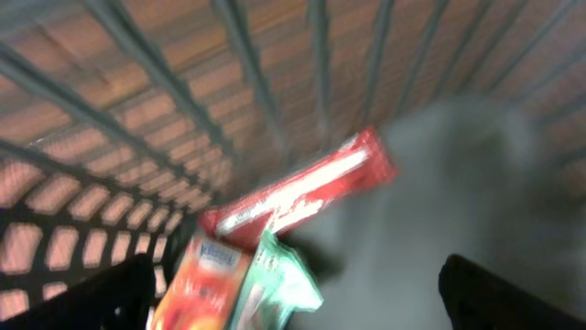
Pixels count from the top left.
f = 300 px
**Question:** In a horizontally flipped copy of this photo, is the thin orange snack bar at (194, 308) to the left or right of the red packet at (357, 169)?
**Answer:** Right.

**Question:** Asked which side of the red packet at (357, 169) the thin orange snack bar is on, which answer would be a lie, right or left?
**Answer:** Right.

